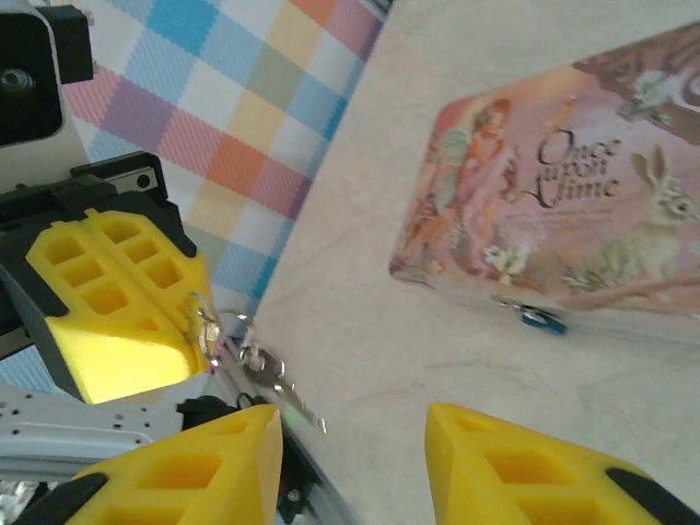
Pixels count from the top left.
The nearer to the camera, of the spot at [268, 202] and the small blue padlock at [541, 318], is the small blue padlock at [541, 318].
The nearer to the camera, of the pink tin at [569, 208] and the spot at [371, 27], is the pink tin at [569, 208].
The nearer to the camera, of the spot at [377, 351] and the spot at [419, 384], is the spot at [419, 384].
The nearer to the camera, of the spot at [469, 130] and the spot at [376, 256], is the spot at [469, 130].
Straight-line distance, the spot at [371, 27] to the small blue padlock at [541, 318]: 76 centimeters.
Going straight from the pink tin at [569, 208] to the spot at [377, 351] covers 28 centimeters.
The segment joining the spot at [419, 384] and the spot at [376, 256] has a length of 19 centimeters.
